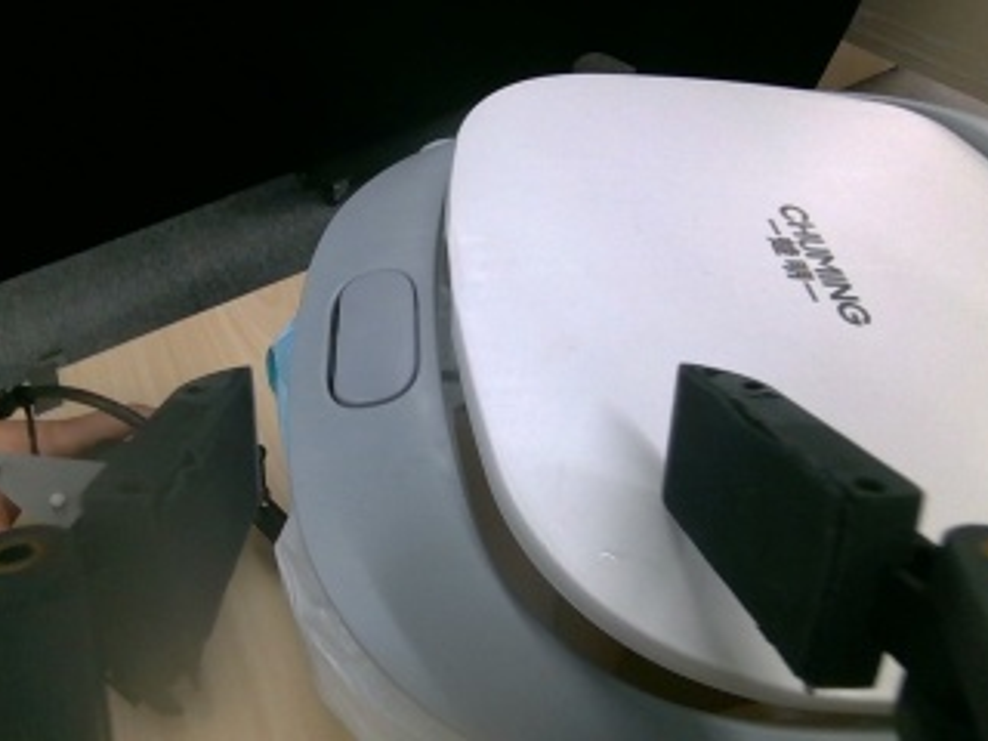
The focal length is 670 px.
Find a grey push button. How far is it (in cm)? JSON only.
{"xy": [375, 316], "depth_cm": 16.1}
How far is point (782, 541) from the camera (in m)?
0.07
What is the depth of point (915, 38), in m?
1.38
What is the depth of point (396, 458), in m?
0.14
